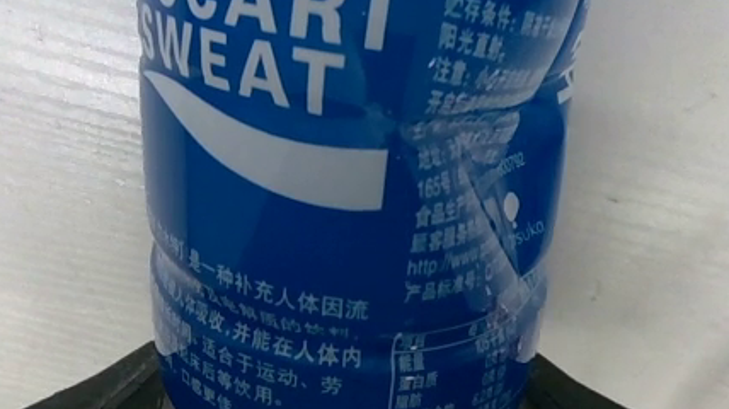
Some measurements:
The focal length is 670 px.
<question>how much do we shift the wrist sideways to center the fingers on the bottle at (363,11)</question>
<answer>0.005m right</answer>
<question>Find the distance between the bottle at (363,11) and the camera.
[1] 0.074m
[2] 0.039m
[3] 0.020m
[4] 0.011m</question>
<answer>[1]</answer>
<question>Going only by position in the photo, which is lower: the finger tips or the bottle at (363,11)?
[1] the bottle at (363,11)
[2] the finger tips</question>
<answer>[2]</answer>
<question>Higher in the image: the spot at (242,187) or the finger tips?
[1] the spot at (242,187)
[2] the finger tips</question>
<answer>[1]</answer>
